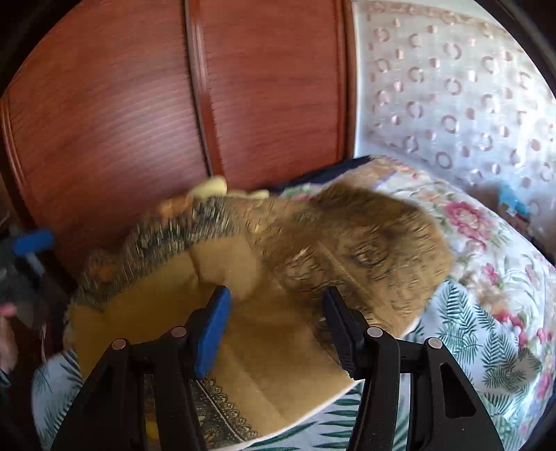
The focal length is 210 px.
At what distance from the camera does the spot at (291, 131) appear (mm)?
845 mm
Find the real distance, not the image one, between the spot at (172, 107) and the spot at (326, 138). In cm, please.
75 cm
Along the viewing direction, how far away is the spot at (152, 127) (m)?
0.52 m
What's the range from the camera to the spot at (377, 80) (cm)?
114 cm
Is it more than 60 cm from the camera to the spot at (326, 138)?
Yes
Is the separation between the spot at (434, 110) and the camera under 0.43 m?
No
